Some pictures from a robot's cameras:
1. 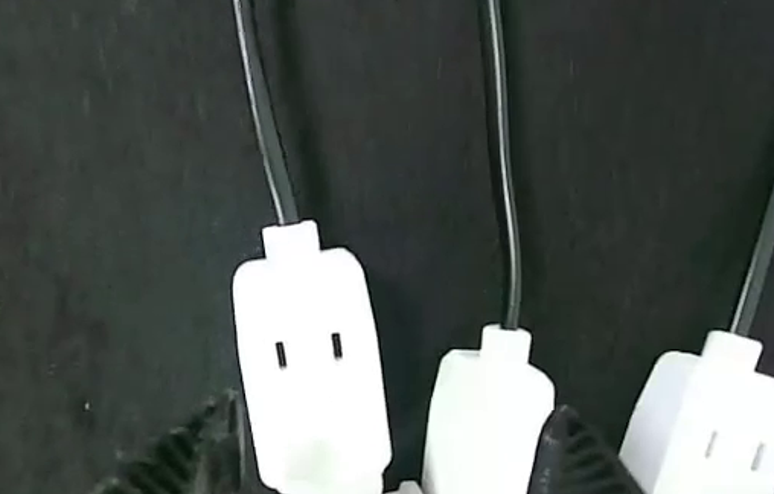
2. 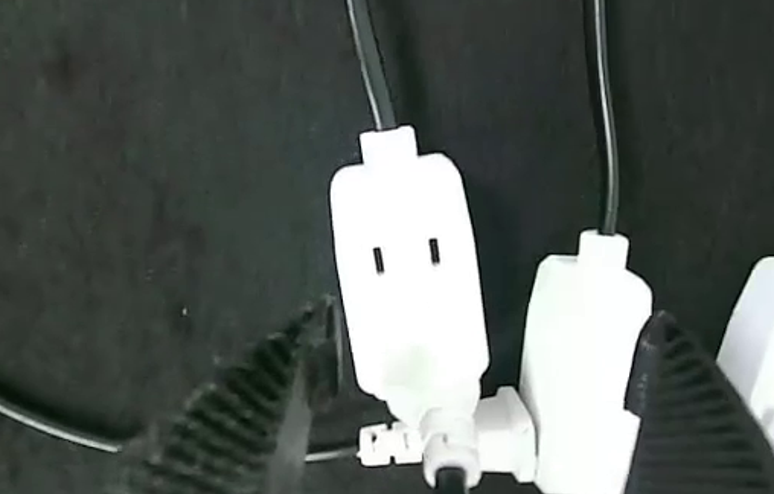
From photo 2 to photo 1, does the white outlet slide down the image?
Yes.
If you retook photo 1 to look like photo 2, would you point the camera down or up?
Down.
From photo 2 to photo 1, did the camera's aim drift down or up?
Up.
